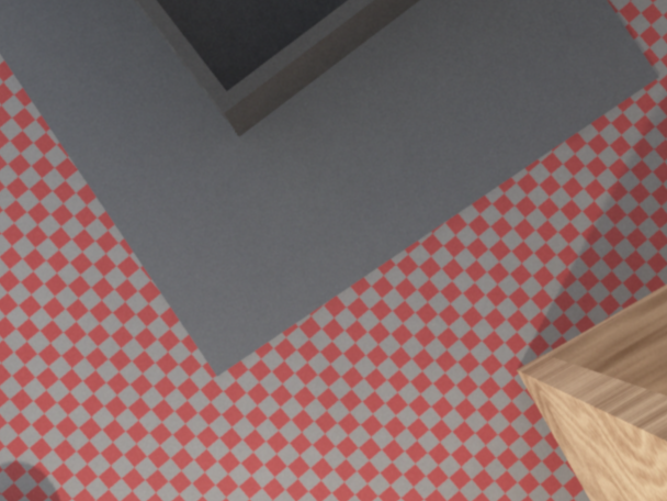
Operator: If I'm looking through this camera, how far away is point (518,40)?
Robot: 53.2 cm
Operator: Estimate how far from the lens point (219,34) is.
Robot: 52.9 cm
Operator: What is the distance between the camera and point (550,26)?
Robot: 53.2 cm
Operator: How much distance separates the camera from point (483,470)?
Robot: 52.7 cm
